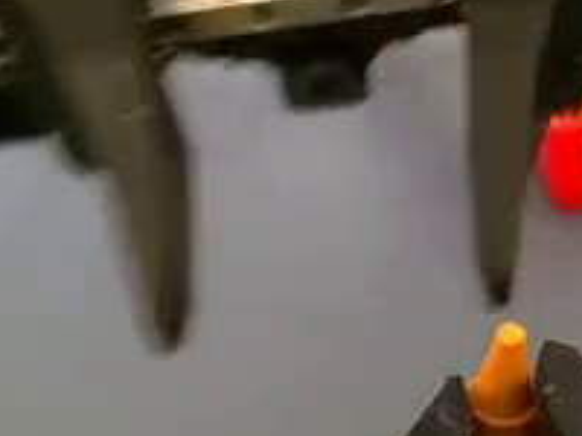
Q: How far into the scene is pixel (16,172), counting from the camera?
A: 0.482 m
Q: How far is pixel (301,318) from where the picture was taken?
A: 0.378 m
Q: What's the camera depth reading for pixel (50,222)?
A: 0.450 m
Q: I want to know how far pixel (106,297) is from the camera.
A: 0.404 m
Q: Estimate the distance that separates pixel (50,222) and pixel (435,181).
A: 0.179 m
